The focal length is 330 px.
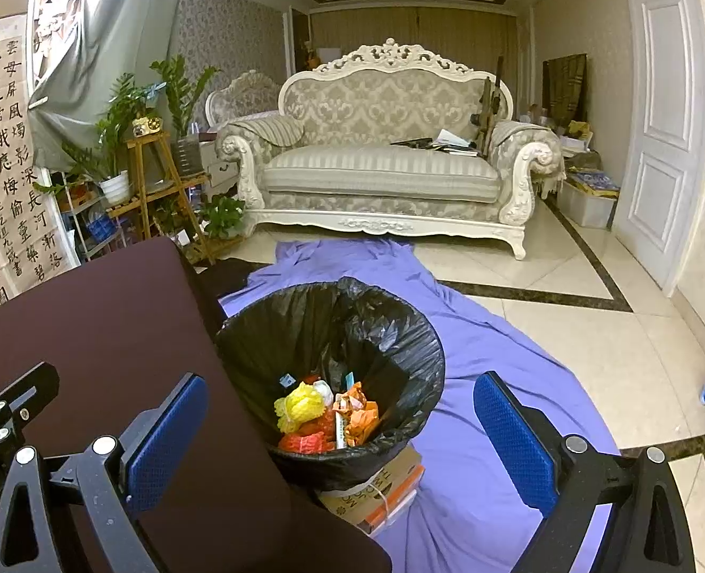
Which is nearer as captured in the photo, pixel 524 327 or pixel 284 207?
pixel 524 327

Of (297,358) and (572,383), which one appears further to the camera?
(572,383)

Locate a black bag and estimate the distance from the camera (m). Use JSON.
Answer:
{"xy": [383, 314], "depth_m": 0.447}

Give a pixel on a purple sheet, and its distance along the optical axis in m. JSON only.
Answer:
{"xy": [488, 355], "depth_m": 1.042}

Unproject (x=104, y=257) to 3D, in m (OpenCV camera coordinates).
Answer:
(-0.420, -0.050, 0.437)

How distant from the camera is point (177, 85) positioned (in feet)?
3.796

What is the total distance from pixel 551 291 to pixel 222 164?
2575mm

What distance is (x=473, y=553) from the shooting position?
49.8 cm

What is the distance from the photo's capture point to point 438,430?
792 millimetres

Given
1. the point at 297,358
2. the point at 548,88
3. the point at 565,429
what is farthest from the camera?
the point at 548,88

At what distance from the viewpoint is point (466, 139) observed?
71.96 inches

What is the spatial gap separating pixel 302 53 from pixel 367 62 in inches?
128.16

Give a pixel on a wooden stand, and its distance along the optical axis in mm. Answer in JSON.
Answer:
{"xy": [142, 174], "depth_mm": 1177}

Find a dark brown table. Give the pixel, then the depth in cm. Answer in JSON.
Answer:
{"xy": [91, 324], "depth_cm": 28.7}

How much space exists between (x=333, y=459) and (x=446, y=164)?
4.873ft

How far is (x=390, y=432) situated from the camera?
0.882 ft

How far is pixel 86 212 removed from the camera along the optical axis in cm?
123.1

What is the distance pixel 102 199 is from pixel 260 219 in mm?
912

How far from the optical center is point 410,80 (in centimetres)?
181.5

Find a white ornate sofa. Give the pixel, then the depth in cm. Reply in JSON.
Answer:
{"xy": [383, 153], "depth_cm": 155.9}

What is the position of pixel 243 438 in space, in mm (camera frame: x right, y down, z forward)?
(-72, 102, 193)

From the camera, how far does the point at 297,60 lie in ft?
13.595
